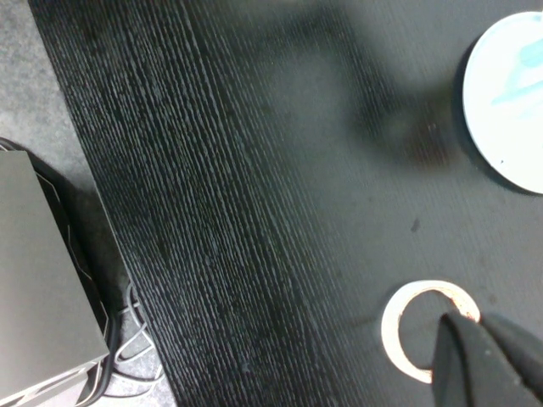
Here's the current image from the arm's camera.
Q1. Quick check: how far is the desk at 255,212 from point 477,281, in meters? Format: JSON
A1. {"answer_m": 0.228}

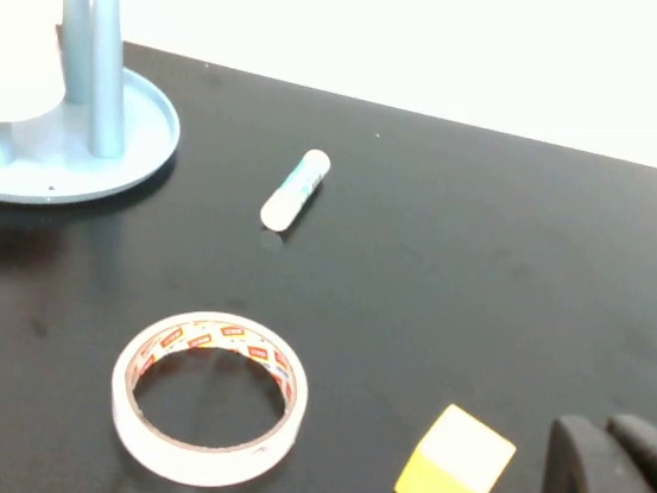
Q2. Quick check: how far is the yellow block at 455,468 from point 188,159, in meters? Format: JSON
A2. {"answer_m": 0.289}

